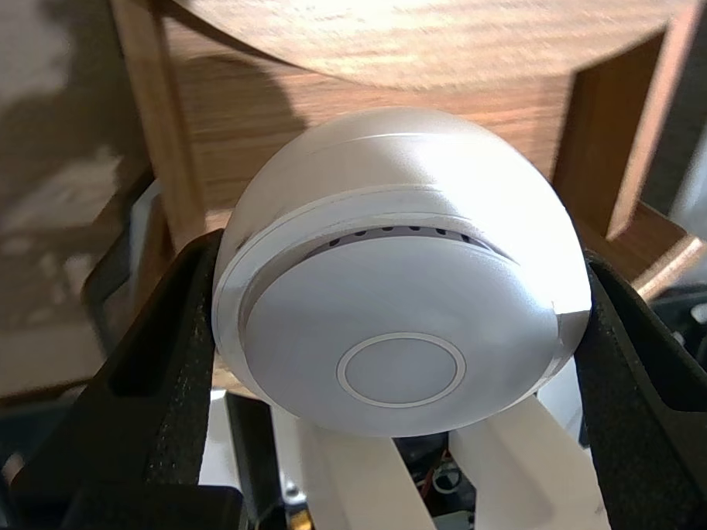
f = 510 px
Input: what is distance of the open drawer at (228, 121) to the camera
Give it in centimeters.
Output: 28.9 cm.
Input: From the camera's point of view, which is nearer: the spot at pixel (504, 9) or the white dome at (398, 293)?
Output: Should be the white dome at (398, 293).
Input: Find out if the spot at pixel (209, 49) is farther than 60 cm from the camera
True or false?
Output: false
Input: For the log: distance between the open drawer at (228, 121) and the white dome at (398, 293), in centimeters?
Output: I'd say 22.6 cm.
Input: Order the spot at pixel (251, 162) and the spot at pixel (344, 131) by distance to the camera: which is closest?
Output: Looks like the spot at pixel (344, 131).
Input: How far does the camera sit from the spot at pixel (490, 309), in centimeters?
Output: Around 9.8 cm.
